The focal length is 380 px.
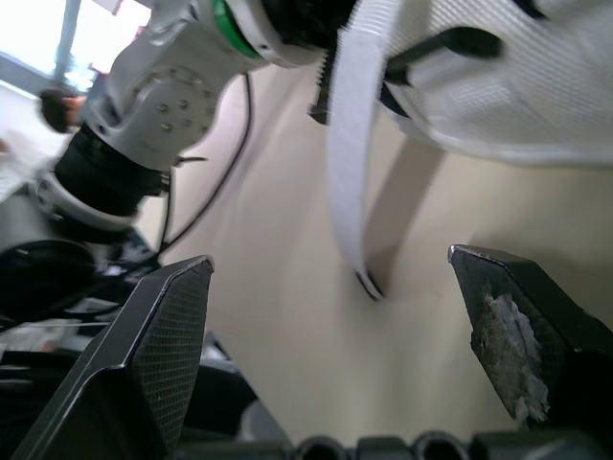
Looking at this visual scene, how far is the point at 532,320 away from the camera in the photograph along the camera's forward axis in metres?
0.067

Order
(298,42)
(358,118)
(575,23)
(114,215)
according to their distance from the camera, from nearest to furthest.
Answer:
1. (575,23)
2. (358,118)
3. (298,42)
4. (114,215)

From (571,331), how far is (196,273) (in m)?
0.079

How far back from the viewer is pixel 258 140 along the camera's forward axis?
27.1cm

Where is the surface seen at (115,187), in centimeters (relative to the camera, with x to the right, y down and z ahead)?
(-10.7, -2.6, 20.6)

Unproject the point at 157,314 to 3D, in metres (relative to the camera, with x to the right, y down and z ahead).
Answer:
(-0.028, 0.015, 0.069)

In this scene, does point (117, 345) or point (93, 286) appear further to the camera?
point (93, 286)

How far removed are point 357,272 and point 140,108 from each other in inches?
5.24

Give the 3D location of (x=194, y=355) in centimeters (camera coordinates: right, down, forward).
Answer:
(-2.6, 2.8, 8.4)

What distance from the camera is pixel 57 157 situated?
0.207 m

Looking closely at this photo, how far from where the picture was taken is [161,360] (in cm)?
6.8

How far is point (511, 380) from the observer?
2.85 inches

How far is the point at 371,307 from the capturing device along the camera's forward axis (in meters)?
0.132

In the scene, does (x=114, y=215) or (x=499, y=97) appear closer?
(x=499, y=97)

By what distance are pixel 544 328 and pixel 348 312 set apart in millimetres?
82

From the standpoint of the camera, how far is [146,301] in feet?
0.236

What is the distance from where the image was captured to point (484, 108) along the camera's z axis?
0.081 m

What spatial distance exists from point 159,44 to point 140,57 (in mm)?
12

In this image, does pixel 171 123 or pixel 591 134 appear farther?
pixel 171 123

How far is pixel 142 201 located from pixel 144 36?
0.313ft

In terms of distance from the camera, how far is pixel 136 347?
0.062 meters

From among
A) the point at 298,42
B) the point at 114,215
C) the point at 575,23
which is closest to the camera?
the point at 575,23

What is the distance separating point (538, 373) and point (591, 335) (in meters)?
0.011
